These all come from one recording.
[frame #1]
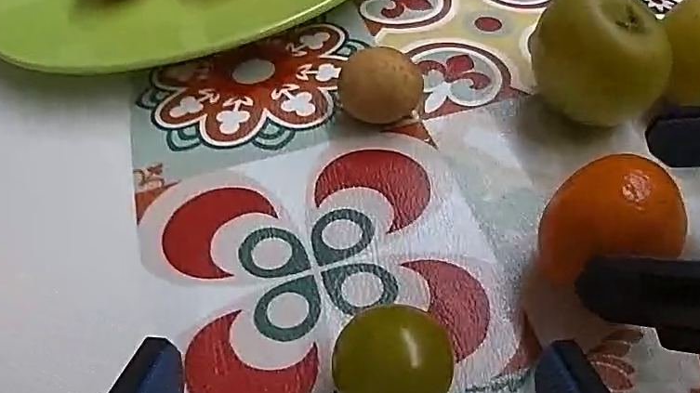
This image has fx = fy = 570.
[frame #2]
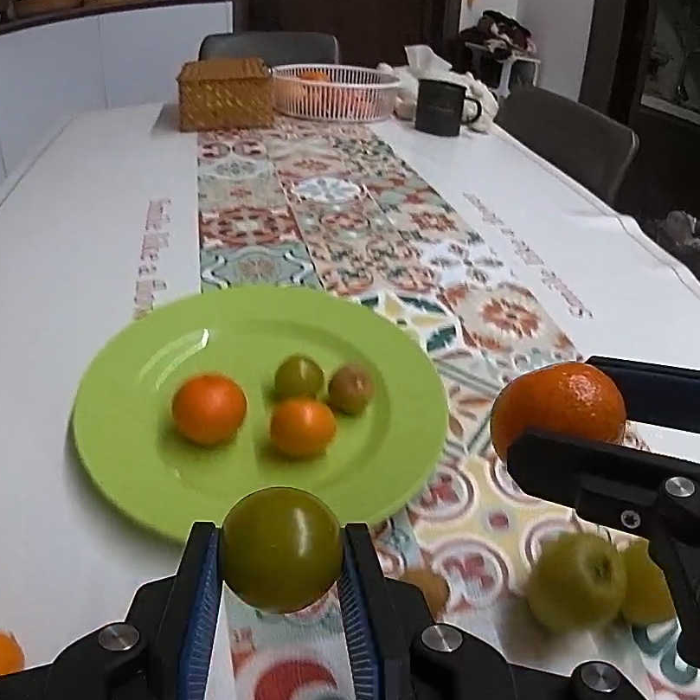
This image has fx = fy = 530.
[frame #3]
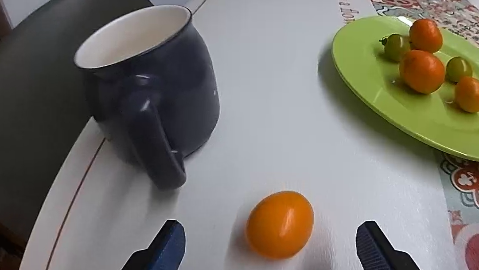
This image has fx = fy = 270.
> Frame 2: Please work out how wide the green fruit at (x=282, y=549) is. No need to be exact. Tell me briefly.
About 27 mm, judging by the image.
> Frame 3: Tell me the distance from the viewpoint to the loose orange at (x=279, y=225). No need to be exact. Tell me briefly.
122 mm from the camera.
